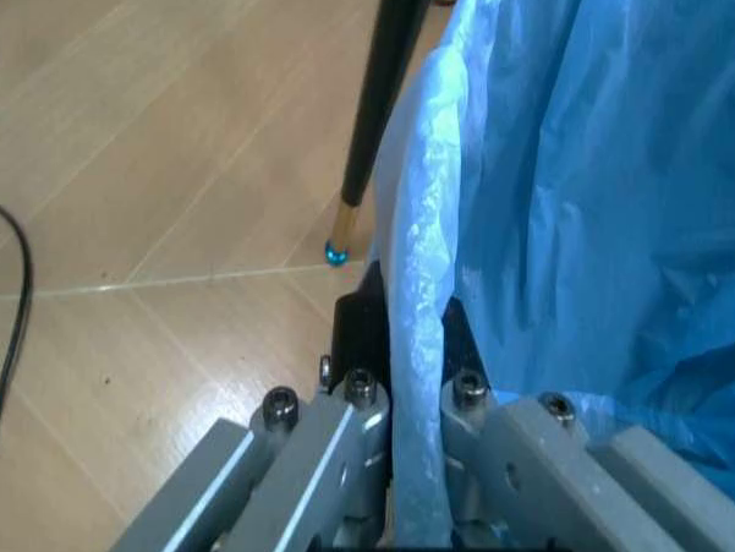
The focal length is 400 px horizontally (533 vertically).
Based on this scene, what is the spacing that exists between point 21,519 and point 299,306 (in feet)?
1.12

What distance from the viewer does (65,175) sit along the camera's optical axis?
52.3cm

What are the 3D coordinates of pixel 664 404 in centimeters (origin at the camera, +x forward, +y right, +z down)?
(19.8, 14.9, 4.8)

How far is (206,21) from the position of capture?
640 millimetres

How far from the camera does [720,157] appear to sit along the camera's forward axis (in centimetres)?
15.6

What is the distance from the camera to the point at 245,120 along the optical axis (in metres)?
0.60

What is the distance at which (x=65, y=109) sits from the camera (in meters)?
0.55

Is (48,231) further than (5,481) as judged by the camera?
Yes

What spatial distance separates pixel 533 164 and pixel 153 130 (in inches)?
21.98

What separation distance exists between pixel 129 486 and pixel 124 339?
0.13 meters

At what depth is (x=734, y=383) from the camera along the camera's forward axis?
18.2 centimetres

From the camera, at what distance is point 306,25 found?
673 millimetres

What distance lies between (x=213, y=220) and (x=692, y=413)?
520 millimetres

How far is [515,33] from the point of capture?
0.513 feet

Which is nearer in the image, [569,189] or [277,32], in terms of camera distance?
[569,189]

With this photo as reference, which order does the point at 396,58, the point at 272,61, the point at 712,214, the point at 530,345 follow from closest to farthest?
the point at 712,214
the point at 530,345
the point at 396,58
the point at 272,61

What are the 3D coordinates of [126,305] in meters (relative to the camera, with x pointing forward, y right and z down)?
(0.488, -0.303, 0.028)

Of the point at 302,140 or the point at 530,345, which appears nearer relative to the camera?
the point at 530,345

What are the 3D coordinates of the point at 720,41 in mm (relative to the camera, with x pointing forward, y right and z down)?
(150, 131, -65)

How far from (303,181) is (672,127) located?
0.48 metres

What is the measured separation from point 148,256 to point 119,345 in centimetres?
9.3

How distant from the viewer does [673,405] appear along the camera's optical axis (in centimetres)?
19.6

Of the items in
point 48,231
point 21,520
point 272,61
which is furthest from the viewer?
point 272,61
